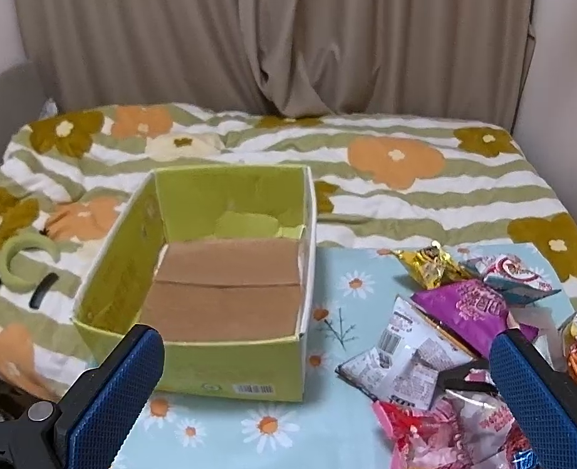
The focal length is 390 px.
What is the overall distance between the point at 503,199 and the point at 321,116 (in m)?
0.753

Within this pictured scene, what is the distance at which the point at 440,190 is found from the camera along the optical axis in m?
1.021

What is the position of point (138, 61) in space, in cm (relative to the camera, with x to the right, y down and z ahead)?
(-64.6, -71.6, 142.7)

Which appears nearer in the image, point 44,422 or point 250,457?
point 44,422

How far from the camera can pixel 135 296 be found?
0.504 m

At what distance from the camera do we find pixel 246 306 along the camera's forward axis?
518mm

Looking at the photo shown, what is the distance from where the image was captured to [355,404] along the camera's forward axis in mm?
396

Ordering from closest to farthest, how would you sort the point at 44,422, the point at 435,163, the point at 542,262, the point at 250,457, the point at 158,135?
the point at 44,422 < the point at 250,457 < the point at 542,262 < the point at 435,163 < the point at 158,135

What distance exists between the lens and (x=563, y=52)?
3.186ft

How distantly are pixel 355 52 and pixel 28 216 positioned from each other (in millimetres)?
1250

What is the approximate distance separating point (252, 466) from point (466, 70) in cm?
156.9

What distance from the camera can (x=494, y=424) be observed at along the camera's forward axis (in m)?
0.254

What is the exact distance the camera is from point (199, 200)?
59.8cm

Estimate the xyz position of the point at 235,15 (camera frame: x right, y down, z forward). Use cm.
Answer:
(-21.6, -81.7, 128.1)

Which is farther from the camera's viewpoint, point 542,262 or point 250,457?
point 542,262

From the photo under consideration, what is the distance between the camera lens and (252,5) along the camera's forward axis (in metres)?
1.192

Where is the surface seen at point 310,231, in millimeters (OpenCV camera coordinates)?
(26, -4, 466)

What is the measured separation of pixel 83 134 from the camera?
120.2cm

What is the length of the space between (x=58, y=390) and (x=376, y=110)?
1.470 metres

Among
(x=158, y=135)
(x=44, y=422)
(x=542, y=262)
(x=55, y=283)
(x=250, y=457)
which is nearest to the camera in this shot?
(x=44, y=422)

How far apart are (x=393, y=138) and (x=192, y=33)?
88.2 centimetres

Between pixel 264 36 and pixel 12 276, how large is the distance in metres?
1.119

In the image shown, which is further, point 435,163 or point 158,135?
point 158,135
